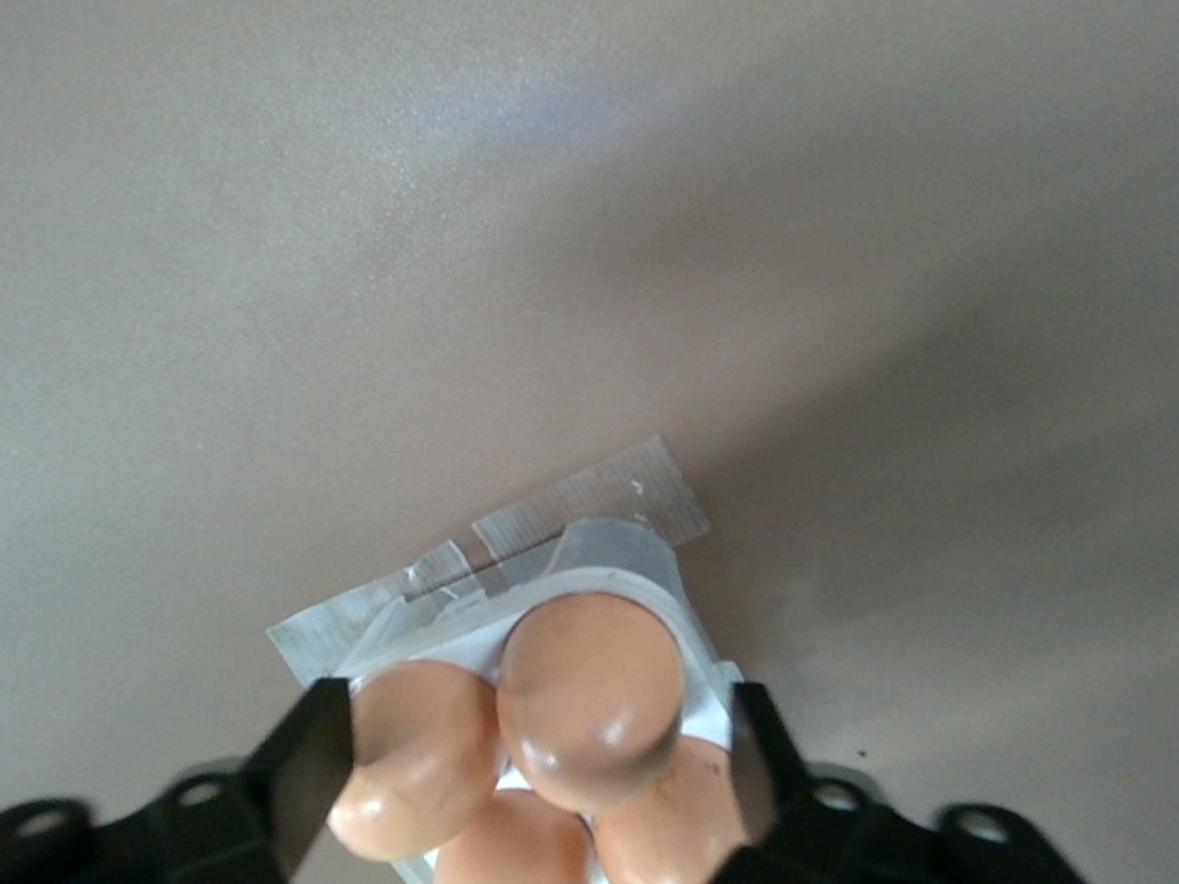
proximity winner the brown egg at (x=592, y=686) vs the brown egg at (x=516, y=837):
the brown egg at (x=592, y=686)
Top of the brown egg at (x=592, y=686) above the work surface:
63 mm
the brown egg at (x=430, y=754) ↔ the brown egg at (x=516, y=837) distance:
35 mm
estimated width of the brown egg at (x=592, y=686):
38 mm
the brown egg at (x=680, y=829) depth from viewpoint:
154 mm
